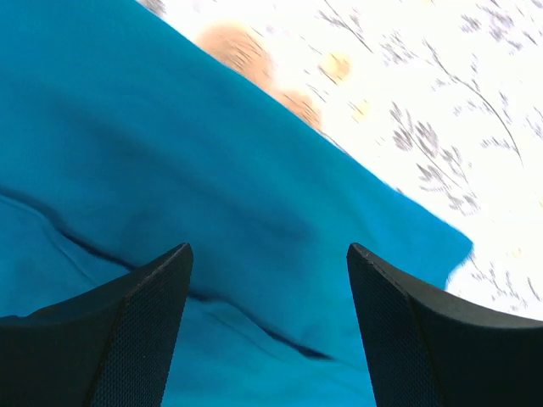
The teal fabric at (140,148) is on the left or the right of the end effector?
A. right B. left
B. left
the depth at the teal fabric?
A. 94 millimeters B. 148 millimeters
B. 148 millimeters
